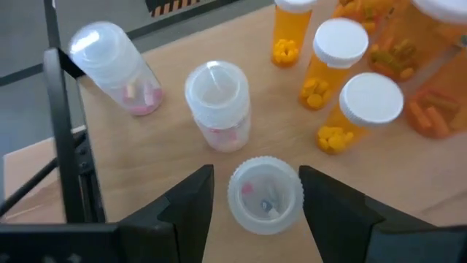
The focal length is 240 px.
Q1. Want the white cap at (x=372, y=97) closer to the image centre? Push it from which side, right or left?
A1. right

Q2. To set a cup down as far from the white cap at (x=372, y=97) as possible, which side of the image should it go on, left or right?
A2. left

